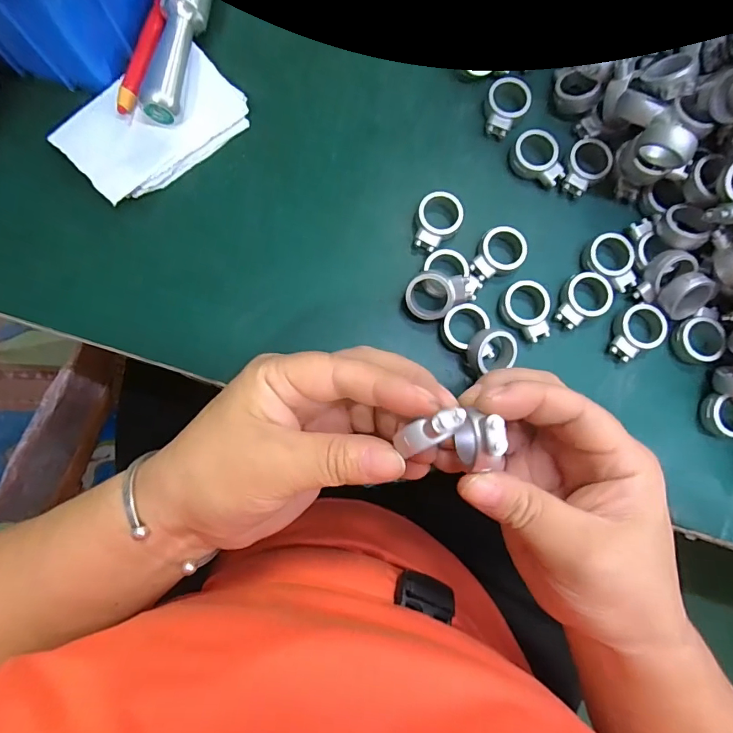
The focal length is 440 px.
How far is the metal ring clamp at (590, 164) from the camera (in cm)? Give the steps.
Opposite edges: (580, 139), (580, 196)
True size ≈ 3.4 cm
Apparent size = 196 − 139 = 57 px
Distance from the camera = focal length × true size ÷ apparent size = 440 × 3.4 ÷ 57 = 26.2 cm
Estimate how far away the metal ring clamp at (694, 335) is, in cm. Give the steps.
Opposite edges: (703, 307), (703, 364)
True size ≈ 3.2 cm
Apparent size = 364 − 307 = 57 px
Distance from the camera = focal length × true size ÷ apparent size = 440 × 3.2 ÷ 57 = 24.7 cm
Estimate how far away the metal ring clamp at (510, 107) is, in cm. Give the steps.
Opposite edges: (503, 76), (503, 139)
True size ≈ 3.7 cm
Apparent size = 139 − 76 = 63 px
Distance from the camera = focal length × true size ÷ apparent size = 440 × 3.7 ÷ 63 = 25.8 cm
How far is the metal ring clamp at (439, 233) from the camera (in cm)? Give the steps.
Opposite edges: (434, 191), (434, 251)
True size ≈ 3.4 cm
Apparent size = 251 − 191 = 60 px
Distance from the camera = focal length × true size ÷ apparent size = 440 × 3.4 ÷ 60 = 24.9 cm
